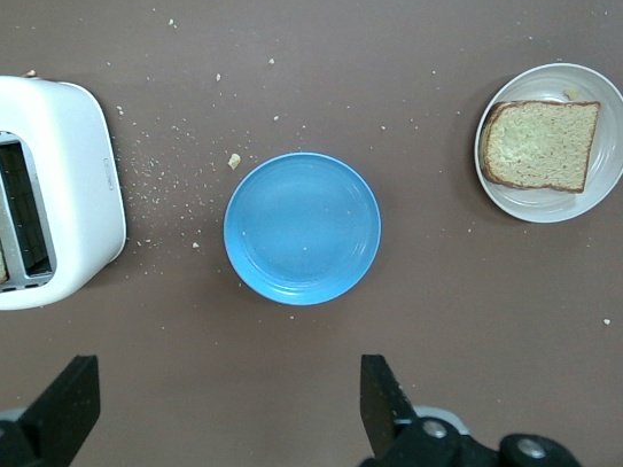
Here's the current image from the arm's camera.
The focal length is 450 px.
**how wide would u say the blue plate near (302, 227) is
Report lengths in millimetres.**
200 millimetres

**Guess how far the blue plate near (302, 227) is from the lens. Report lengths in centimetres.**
57.8 centimetres

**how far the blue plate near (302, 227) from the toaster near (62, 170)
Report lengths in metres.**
0.298 metres

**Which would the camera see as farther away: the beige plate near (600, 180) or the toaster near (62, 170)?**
the beige plate

